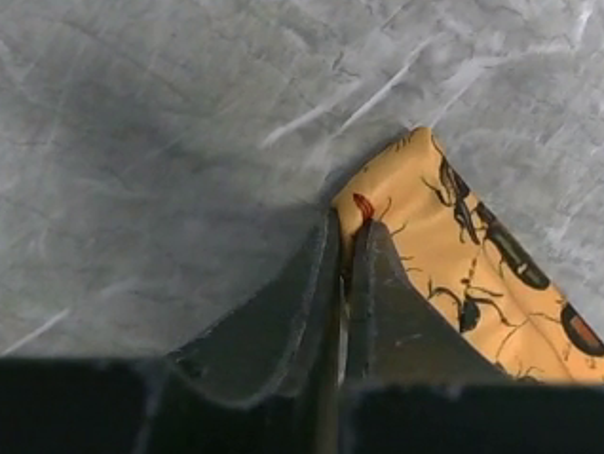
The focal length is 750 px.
The camera sees point (x=506, y=46) at a depth of 16.1 cm.
Point (x=274, y=95) has a depth from the camera of 14.8 cm.
Between point (x=169, y=435) and point (x=496, y=208), the object deeper in the scene is point (x=496, y=208).
